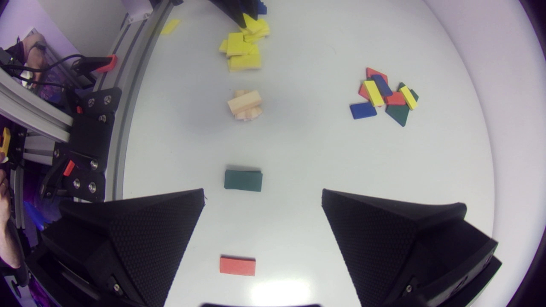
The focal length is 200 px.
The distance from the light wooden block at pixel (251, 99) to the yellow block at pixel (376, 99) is 0.18 metres.
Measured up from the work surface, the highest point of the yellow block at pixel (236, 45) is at 0.03 metres.
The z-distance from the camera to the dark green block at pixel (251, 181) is 0.22 metres.
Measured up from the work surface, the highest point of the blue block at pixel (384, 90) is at 0.02 metres.
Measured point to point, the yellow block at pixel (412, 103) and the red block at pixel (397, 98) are 0.03 metres apart.
